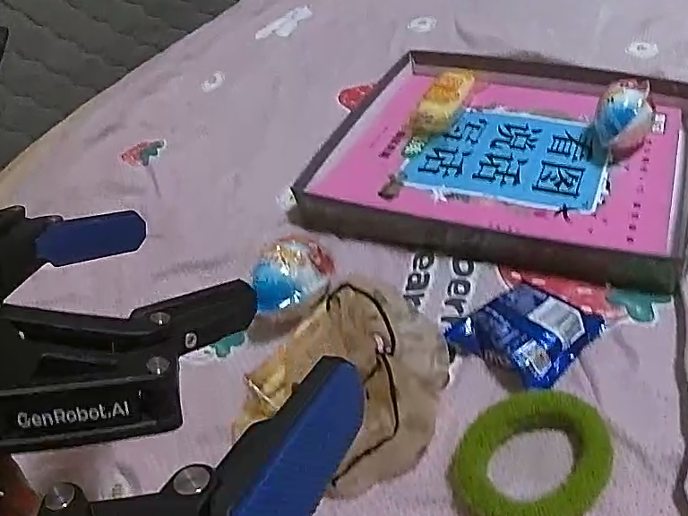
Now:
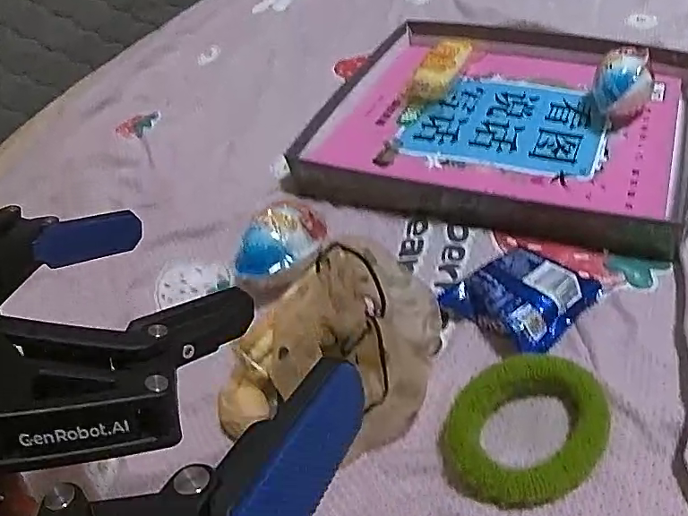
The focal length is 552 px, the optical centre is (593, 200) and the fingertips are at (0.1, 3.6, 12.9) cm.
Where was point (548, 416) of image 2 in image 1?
[553, 449]
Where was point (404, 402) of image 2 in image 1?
[413, 436]
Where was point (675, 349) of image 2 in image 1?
[675, 383]
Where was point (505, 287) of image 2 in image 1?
[511, 323]
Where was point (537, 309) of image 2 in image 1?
[541, 345]
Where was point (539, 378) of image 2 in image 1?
[544, 413]
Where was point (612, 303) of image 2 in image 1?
[614, 337]
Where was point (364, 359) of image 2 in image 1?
[374, 394]
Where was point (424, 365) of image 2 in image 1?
[432, 400]
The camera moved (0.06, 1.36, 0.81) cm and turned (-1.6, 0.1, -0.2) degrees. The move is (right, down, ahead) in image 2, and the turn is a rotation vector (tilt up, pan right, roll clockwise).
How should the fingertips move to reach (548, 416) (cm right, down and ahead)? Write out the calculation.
In image 1: (553, 449)
Lens distortion: too large to triangulate
Estimated depth ~ 26.4 cm
Right of the camera ~ -2.3 cm
Down from the camera ~ 11.0 cm
Offset = (right, down, depth) - fingertips = (-2.3, 11.0, 26.4) - (0.1, 3.6, 12.9) = (-2.4, 7.4, 13.5) cm
Would the fingertips close on that exact spot? no
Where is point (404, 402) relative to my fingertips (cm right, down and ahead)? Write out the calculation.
In image 1: (413, 436)
Lens distortion: too large to triangulate
Estimated depth ~ 24.7 cm
Right of the camera ~ -9.3 cm
Down from the camera ~ 9.9 cm
Offset = (right, down, depth) - fingertips = (-9.3, 9.9, 24.7) - (0.1, 3.6, 12.9) = (-9.4, 6.3, 11.8) cm
Would the fingertips close on that exact spot? no
